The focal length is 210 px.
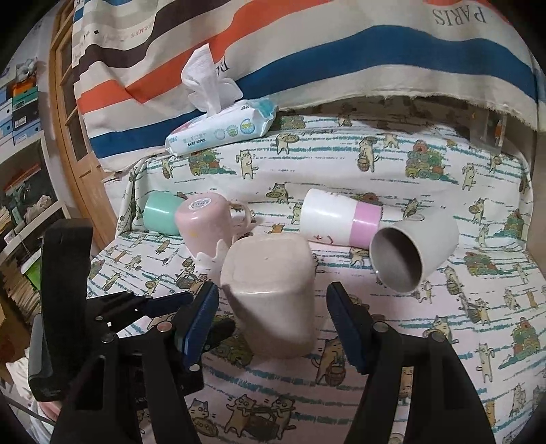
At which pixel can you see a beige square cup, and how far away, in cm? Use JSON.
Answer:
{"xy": [273, 290], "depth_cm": 12.5}

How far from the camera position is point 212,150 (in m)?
0.358

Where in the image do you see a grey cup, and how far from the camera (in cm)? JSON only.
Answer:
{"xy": [410, 252], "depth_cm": 24.5}

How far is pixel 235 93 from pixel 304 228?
29.1 centimetres

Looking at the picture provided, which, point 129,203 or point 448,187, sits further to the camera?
point 129,203

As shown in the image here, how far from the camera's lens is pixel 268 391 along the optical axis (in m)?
0.147

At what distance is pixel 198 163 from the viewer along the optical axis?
38.0 centimetres

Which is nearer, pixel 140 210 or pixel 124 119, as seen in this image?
pixel 124 119

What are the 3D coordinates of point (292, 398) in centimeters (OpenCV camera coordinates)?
(1.7, 14.6, 13.9)

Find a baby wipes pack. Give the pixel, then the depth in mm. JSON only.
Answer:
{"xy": [222, 128], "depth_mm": 317}

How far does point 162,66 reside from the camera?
0.937 feet

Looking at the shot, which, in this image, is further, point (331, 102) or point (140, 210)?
point (140, 210)

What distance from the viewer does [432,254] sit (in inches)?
6.79

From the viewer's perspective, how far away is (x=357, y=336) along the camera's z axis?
74 millimetres

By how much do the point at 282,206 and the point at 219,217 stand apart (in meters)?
0.140

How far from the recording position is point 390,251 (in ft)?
0.809

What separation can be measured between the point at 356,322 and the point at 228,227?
0.243m

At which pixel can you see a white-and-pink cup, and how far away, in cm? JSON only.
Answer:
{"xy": [341, 218], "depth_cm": 26.5}

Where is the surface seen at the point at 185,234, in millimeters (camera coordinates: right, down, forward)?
(-122, 5, 276)

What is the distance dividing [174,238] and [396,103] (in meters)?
0.560

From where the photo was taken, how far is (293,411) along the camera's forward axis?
12.8cm
